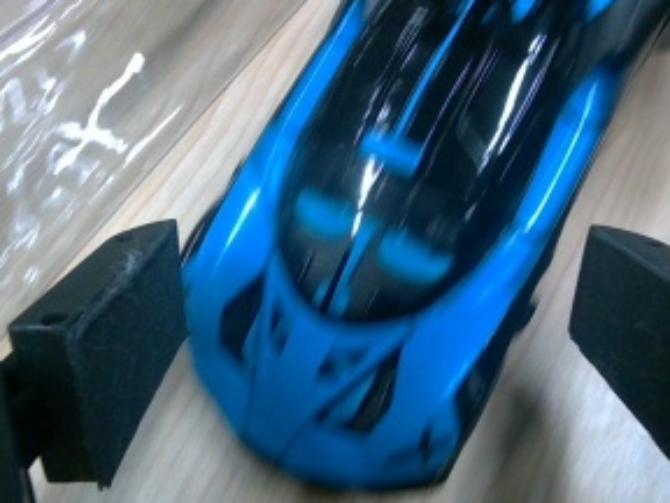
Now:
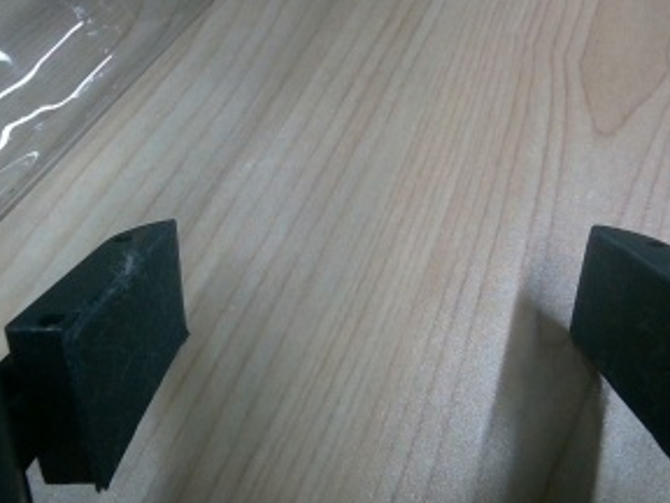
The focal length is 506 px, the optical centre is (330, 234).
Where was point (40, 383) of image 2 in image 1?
on the gripper
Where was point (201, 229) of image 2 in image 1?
hidden
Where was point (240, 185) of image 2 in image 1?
hidden
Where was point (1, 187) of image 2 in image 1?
[60, 247]
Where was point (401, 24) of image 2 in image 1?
hidden
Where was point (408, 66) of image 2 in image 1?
hidden
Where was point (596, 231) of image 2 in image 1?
on the gripper
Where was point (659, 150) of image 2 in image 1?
[610, 202]
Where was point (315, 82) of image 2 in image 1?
hidden
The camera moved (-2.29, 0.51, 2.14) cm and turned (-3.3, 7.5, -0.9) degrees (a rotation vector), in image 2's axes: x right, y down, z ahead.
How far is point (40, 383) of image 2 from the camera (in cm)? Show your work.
In image 1: it moves with the camera, so can't triangulate
Depth ≈ 6.2 cm
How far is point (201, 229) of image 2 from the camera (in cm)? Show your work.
In image 1: hidden, so can't triangulate
Depth ≈ 11.2 cm
